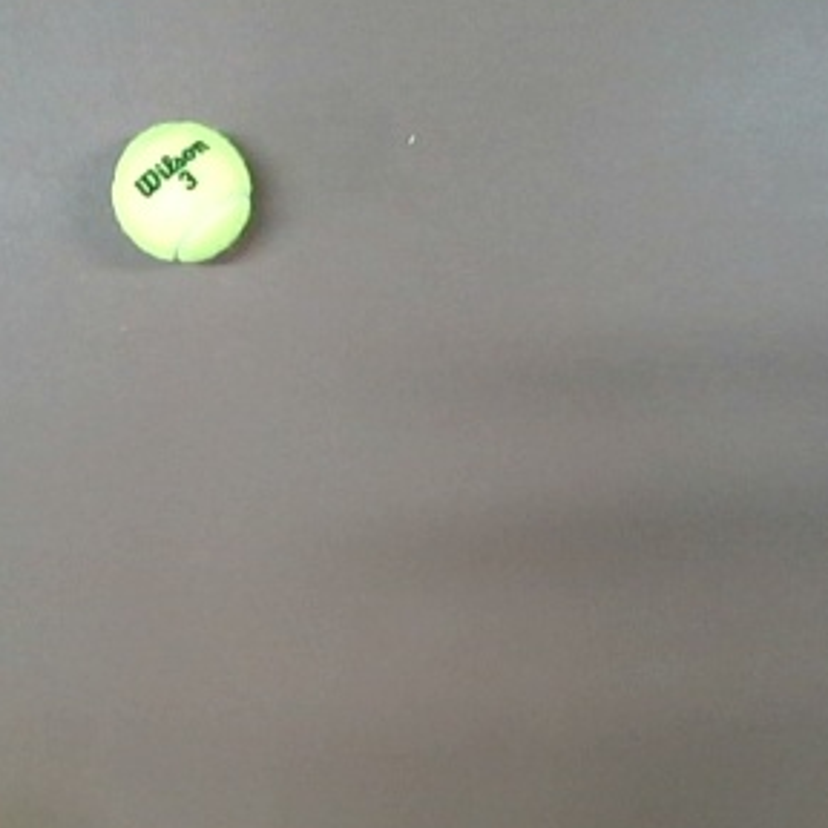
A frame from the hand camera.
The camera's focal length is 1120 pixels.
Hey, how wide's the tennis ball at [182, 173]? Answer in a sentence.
I'd say 6.5 cm.
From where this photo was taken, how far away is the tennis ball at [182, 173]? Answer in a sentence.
The camera is 53.0 cm from the tennis ball at [182, 173].
